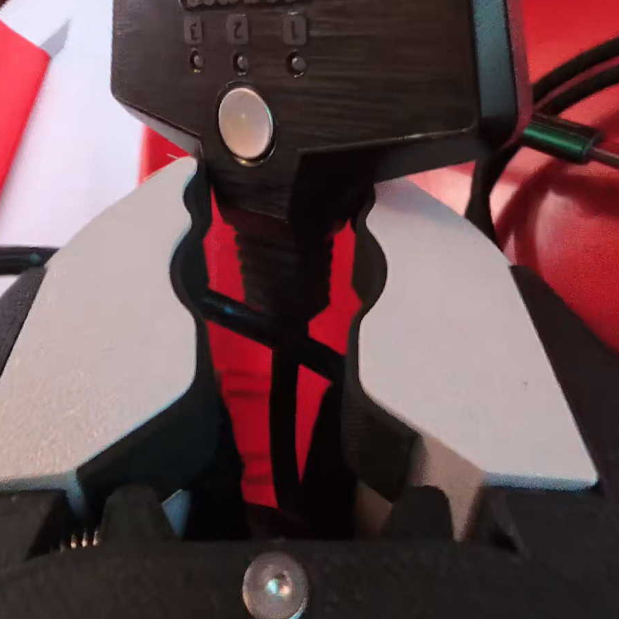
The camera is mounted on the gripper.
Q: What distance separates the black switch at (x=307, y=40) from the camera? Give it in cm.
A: 9.2 cm.
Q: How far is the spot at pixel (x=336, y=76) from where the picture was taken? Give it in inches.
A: 3.6 in.
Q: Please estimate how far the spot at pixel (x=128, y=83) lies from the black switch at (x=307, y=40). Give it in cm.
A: 5.4 cm.
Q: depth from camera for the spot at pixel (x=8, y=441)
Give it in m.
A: 0.068 m.
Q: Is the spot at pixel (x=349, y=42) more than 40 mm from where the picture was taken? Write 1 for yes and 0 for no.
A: 1
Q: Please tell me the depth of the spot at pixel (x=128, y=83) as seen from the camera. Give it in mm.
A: 124 mm.
